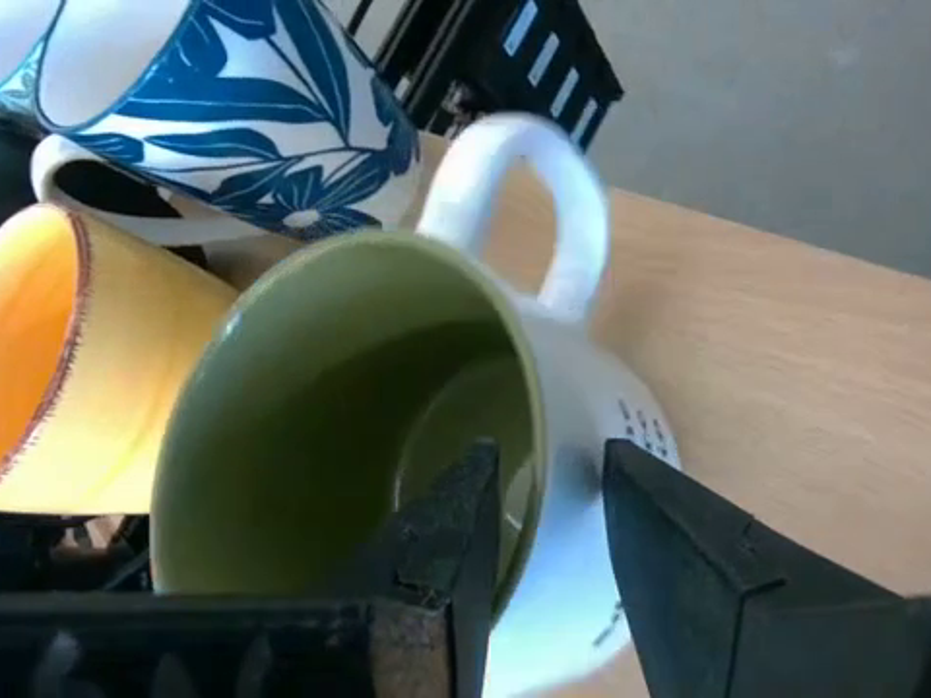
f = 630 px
Project the fingertip-to-blue leaf-patterned mug located at (222, 94) vector onto the approach axis: how long is it?
Roughly 90 mm.
How far must the arm move sideways so the gripper is aligned with the white handle located at (557, 163)?
Something like 4 mm right.
How far must I push the gripper forward so the fingertips line up with the white handle located at (557, 163)?
Around 53 mm forward.
L/R offset to the blue leaf-patterned mug located at (222, 94) from the tips?
Probably 86 mm left.
Using the camera on my hand, how far up or down is the white handle located at (557, 163) from where I point?
Move 48 mm up.
